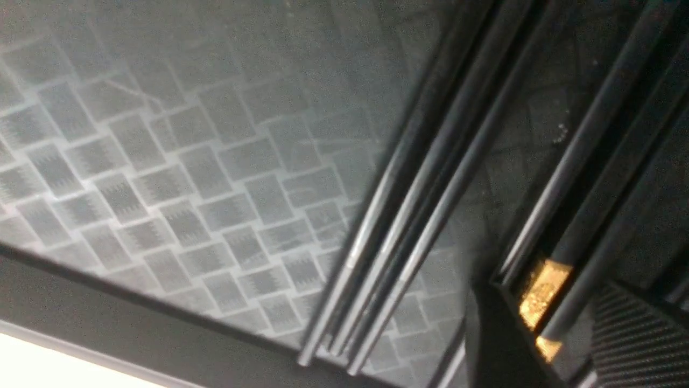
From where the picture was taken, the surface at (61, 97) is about 10.3 cm away.
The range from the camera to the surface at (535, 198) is 11.2 cm.
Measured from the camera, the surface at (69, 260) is 12.3 cm away.
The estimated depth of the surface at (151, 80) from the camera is 10.1 cm.
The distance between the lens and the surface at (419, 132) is 10.5 cm.
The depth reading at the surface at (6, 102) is 10.4 cm.
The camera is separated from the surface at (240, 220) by 11.7 cm.
